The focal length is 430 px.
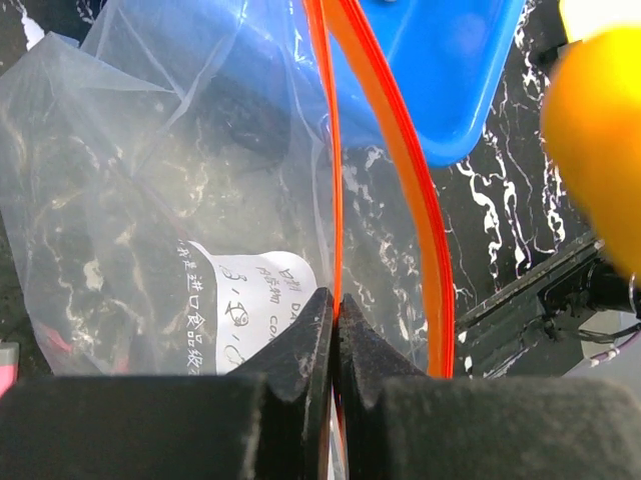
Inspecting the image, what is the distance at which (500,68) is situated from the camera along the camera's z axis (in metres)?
0.302

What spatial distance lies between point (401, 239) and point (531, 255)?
18.9 centimetres

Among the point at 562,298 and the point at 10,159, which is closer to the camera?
the point at 10,159

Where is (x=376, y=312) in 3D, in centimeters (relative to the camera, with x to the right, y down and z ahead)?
(5.2, 6.8, 40.3)

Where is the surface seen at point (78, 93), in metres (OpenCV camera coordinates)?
(-0.162, -0.099, 0.297)

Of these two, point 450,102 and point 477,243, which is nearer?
point 450,102

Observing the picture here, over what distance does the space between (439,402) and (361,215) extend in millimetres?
368

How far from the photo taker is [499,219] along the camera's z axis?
18.64 inches

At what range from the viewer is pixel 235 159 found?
13.42 inches

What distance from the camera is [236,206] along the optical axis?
1.122ft

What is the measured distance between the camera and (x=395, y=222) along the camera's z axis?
0.413 m

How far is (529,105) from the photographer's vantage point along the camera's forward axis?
1.625ft

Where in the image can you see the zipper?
(395, 150)

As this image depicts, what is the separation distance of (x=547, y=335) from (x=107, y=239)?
0.482m

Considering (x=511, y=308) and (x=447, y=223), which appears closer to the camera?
(x=447, y=223)

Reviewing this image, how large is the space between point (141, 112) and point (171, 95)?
0.025m

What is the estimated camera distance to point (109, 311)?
306mm

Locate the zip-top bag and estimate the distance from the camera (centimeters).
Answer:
(123, 199), 30.9 centimeters

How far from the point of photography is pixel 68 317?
29.6 centimetres
